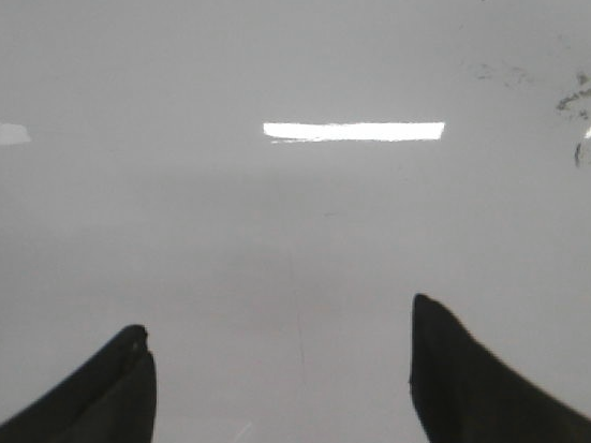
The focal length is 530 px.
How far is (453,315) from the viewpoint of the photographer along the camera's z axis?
0.347 m

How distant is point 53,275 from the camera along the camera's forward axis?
1.193ft

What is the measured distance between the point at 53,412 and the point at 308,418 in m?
0.320

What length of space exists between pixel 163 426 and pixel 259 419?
2.72 inches

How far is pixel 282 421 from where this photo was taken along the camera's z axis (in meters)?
0.377

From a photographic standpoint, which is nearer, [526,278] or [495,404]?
[495,404]

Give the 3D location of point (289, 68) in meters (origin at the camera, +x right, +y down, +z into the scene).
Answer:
(-0.004, -0.098, 0.337)

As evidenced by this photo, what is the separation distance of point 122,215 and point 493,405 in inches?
12.30

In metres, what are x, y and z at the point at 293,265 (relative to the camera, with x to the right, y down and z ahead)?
(-0.002, 0.030, 0.357)

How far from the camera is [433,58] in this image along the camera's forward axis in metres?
0.335

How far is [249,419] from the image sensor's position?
377 millimetres

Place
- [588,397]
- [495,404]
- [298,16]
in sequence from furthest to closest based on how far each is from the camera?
1. [588,397]
2. [298,16]
3. [495,404]

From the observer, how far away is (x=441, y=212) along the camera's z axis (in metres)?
0.350

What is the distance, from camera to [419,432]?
0.374 m

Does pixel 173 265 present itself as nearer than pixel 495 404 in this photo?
No

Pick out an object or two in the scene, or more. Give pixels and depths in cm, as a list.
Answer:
- whiteboard [279, 249]: 35.5 cm

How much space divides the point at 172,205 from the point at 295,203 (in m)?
0.083

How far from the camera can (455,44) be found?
13.12 inches
